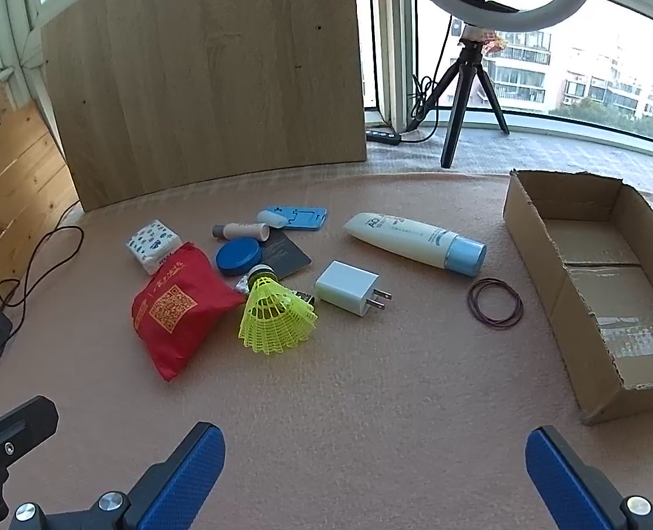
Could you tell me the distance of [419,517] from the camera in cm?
18.0

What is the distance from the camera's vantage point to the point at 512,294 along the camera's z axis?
0.972 ft

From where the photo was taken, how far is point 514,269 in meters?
0.318

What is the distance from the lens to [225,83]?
460 millimetres

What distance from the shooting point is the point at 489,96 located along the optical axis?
1.577ft

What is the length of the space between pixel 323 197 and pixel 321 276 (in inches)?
6.45

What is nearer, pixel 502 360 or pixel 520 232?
pixel 502 360

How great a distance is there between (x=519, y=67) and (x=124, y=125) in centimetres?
68.0

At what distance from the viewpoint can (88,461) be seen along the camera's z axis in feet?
0.783

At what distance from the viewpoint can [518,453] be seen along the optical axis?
0.196 meters

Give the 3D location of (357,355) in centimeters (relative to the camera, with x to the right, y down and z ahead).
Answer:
(2.5, 7.2, 27.8)

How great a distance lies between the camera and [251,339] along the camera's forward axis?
0.909ft

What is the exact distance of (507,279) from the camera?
0.310 m

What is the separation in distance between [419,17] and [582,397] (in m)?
0.582

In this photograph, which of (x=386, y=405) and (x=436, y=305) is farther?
(x=436, y=305)

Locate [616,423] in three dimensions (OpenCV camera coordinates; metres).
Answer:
(0.224, 0.115, 0.188)

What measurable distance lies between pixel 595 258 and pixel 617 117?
47.8cm

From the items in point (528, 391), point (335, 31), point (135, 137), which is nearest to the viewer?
point (528, 391)

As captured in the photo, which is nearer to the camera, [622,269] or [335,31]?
[622,269]

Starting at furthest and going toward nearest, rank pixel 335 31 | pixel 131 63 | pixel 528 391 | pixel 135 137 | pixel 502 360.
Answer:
1. pixel 135 137
2. pixel 131 63
3. pixel 335 31
4. pixel 502 360
5. pixel 528 391

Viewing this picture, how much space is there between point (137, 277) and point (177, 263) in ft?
0.391

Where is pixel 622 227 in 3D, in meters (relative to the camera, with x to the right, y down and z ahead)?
(0.352, -0.063, 0.325)

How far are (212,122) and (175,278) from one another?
29.6 centimetres
